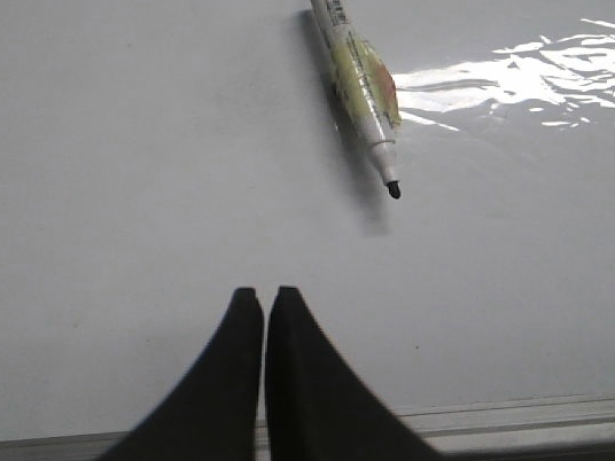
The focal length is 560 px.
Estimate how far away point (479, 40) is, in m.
0.30
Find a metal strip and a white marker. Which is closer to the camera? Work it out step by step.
Metal strip: at (540, 415), depth ≈ 23.3 cm
White marker: at (355, 75), depth ≈ 26.9 cm
Depths: 23.3 < 26.9
Closer: metal strip
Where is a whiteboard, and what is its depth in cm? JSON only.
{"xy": [70, 143], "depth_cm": 29.6}
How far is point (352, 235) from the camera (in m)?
0.27
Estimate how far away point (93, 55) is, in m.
0.32
